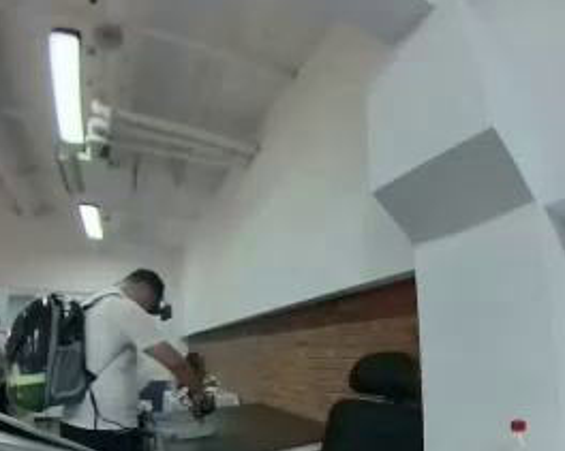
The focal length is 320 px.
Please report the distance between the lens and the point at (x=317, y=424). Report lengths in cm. 139.7 centimeters.
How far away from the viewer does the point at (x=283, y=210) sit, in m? 1.943 meters.
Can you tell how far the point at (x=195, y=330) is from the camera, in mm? 3648 millimeters.
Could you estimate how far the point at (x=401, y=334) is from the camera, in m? 1.082 meters.
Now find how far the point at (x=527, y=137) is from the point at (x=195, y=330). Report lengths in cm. 368.5 centimeters.
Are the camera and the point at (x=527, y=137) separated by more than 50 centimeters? Yes.
